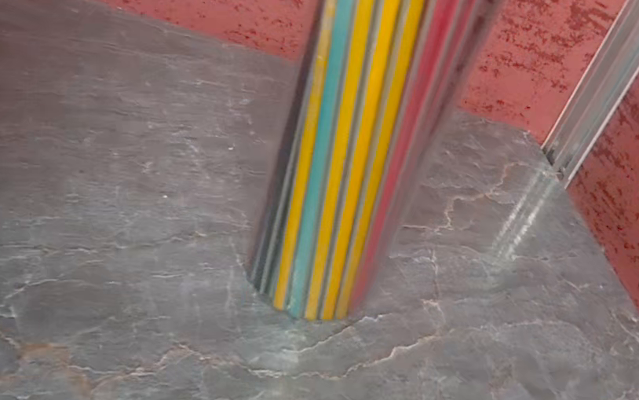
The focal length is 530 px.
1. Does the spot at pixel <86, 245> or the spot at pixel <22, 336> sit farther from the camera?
the spot at pixel <86, 245>
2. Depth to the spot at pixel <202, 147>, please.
13.9 inches
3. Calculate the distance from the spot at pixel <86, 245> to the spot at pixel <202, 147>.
4.0 inches
